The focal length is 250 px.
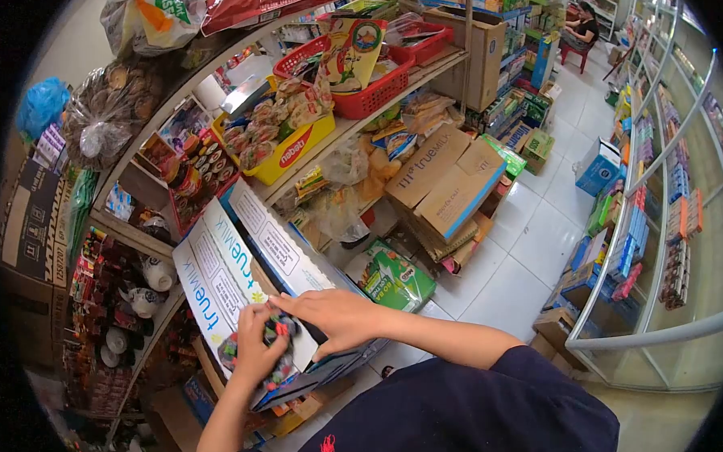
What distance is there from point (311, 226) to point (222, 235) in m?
0.537

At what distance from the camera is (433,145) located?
0.921m

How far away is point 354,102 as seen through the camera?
0.597 metres

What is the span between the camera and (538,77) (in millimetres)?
1092

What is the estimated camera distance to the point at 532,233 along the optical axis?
4.005ft

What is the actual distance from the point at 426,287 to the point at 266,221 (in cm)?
85.8

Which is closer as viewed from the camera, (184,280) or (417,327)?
(417,327)

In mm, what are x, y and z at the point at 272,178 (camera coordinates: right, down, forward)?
(-233, -123, 607)

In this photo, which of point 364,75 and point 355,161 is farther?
point 355,161

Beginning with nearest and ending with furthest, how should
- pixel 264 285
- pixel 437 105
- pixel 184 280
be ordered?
pixel 264 285 < pixel 184 280 < pixel 437 105

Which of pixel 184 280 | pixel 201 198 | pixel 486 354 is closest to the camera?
pixel 486 354

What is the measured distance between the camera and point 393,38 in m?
0.772

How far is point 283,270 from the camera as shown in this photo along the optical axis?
39.9 centimetres

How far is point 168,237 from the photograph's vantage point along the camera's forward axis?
1.892ft

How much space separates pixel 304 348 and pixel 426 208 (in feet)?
2.216

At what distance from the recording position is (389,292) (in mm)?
1108

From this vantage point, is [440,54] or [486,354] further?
[440,54]

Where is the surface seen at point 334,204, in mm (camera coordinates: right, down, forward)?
(-104, -84, 954)

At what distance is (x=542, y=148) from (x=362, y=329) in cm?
157.0

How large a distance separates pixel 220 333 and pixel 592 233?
159.5 centimetres

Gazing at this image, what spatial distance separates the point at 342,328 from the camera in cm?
28.3

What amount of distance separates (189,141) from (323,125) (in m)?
0.460

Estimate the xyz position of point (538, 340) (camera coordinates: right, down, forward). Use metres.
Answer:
(0.927, 0.611, 0.960)
